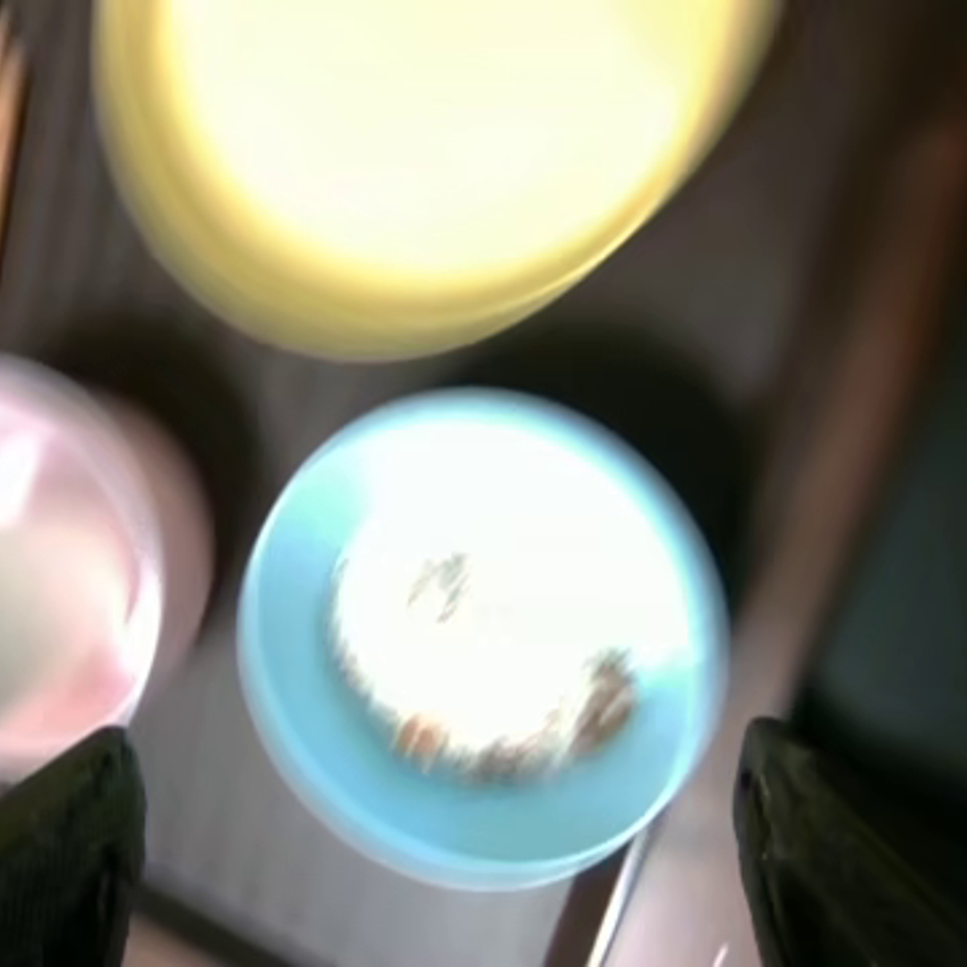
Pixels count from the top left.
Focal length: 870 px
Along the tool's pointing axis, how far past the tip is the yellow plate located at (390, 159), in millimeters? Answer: The yellow plate located at (390, 159): 194 mm.
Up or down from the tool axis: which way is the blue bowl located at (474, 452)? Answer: You'd move down.
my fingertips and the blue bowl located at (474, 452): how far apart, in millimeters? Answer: Approximately 156 mm.
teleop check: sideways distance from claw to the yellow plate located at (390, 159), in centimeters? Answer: Best guess: 1.0 cm to the left.
